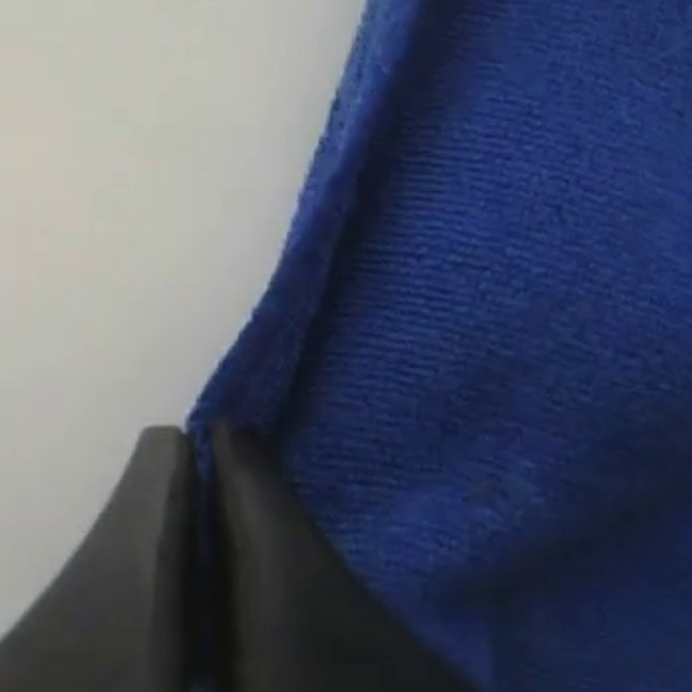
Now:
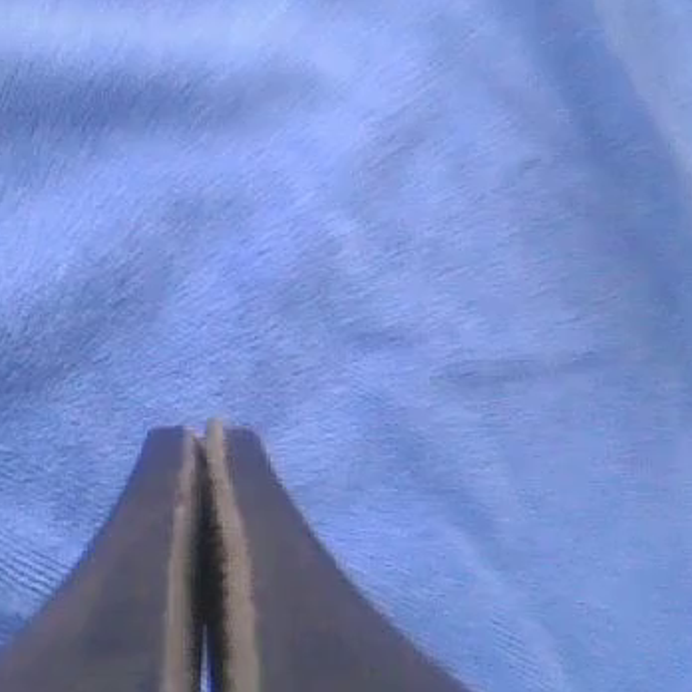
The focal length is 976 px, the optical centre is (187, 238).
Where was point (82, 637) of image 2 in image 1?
on the gripper
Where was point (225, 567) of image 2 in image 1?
on the gripper
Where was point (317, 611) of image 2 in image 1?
on the gripper
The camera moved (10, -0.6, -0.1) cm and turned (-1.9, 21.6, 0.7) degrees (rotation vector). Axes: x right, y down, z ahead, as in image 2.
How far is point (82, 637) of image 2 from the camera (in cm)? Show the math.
Match in image 1: it moves with the camera, so can't triangulate
Depth ≈ 7.4 cm
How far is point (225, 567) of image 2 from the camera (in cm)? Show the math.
Match in image 1: it moves with the camera, so can't triangulate
Depth ≈ 8.6 cm
